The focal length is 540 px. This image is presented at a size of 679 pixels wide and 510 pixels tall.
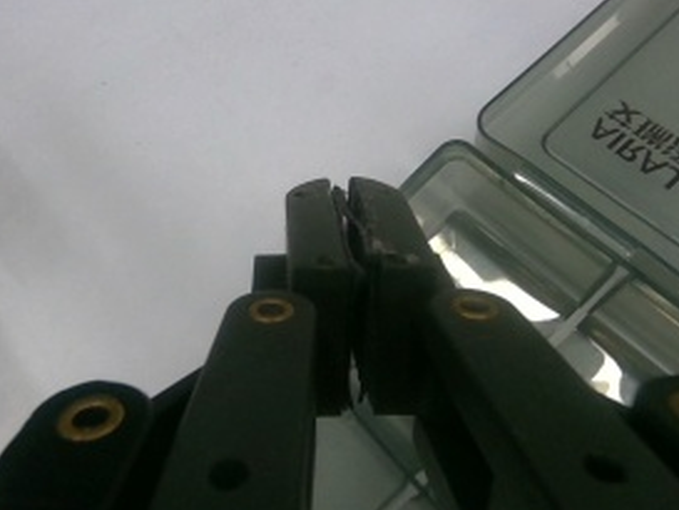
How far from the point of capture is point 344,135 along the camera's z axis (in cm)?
18.7

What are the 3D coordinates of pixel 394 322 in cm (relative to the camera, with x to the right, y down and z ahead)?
(0.8, 1.0, 8.3)

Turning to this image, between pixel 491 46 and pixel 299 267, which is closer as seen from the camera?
pixel 299 267

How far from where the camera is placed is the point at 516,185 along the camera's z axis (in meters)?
0.129

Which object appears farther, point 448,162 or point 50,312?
point 50,312

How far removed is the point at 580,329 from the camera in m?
0.154

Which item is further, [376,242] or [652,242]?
[652,242]

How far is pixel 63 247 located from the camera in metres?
0.202

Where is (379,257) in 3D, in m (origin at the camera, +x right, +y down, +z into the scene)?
(0.006, 0.000, 0.084)

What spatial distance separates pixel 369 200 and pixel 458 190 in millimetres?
75

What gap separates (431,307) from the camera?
0.077 meters

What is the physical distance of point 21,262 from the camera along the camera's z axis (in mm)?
204

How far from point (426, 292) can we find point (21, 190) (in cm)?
20.0

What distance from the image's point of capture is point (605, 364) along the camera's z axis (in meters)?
0.150

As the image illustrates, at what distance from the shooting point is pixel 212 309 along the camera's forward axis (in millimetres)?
180

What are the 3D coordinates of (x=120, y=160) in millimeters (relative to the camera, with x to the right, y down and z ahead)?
(-87, -37, 207)

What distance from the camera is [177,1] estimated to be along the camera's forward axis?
8.83 inches

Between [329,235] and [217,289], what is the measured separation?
3.87 inches

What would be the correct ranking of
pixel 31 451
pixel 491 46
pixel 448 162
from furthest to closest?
pixel 491 46 > pixel 448 162 > pixel 31 451

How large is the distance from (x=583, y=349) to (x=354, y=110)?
104 millimetres

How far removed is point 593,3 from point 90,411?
193 mm

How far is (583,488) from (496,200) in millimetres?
127

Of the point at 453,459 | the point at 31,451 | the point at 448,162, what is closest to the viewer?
the point at 31,451
